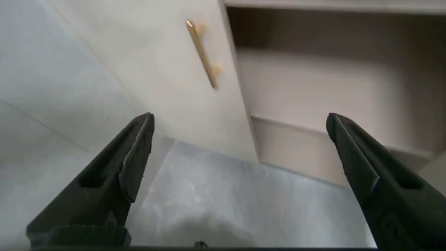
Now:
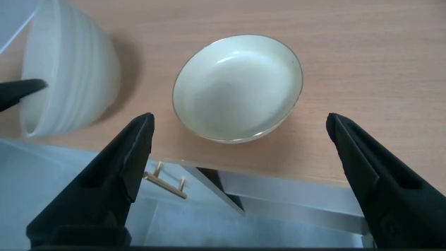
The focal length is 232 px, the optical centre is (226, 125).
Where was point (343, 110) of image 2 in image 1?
out of view
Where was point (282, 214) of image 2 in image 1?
[298, 165]
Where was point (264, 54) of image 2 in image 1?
out of view
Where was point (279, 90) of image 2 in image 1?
out of view
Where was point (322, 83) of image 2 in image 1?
out of view
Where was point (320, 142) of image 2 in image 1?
out of view
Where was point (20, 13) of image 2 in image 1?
out of view
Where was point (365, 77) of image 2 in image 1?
out of view
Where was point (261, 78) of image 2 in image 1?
out of view
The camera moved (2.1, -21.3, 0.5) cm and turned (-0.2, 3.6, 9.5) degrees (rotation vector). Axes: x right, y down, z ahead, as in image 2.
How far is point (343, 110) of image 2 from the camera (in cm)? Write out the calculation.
Same point in image 1: out of view, so can't triangulate
Depth by eye ≈ 25.5 cm
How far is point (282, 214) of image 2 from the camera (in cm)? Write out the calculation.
Same point in image 1: (298, 165)
Lens distortion: small
Without the rotation = (298, 165) rotated by (0.2, -3.6, -9.5) degrees = (288, 152)
Parallax in y = 152 − 214 = -62 px
Pixels from centre = 152 − 125 = 27 px
Depth = (focal length × move down − pixels from centre × move ahead) / parallax = (232 × (-21.3) − 27 × 0.5) / (-62) = (-4941.6 − 13.5) / (-62) = -4955.1 / (-62) = 79.9 cm
